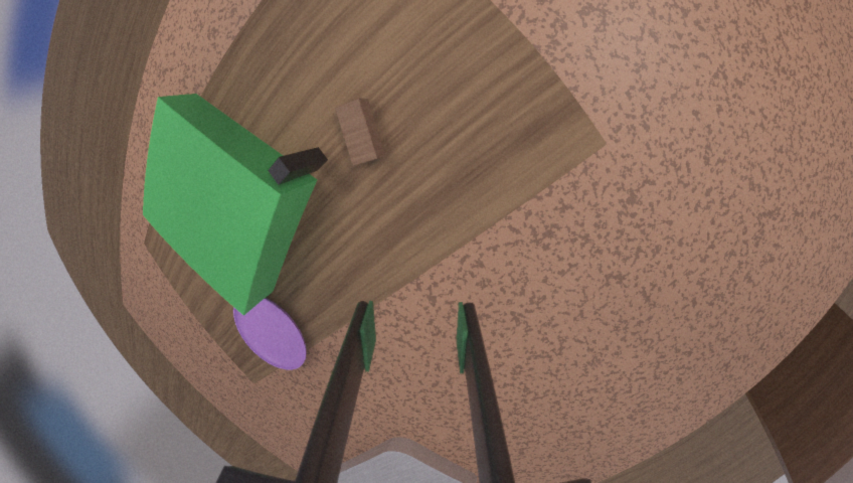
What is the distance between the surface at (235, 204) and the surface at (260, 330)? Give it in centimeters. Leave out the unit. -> 24
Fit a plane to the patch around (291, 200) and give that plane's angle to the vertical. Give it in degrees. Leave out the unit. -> 0
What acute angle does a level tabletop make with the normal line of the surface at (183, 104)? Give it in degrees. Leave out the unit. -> 0
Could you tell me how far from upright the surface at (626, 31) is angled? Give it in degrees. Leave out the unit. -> 90
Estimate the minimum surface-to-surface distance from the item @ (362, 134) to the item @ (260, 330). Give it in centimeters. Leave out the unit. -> 22
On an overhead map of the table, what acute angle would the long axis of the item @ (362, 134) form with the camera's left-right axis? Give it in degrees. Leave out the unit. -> 74
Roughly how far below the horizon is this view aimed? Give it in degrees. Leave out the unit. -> 64
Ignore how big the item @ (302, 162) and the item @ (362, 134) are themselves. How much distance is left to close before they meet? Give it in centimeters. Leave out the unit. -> 3
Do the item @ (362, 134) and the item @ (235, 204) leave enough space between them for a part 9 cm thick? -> No
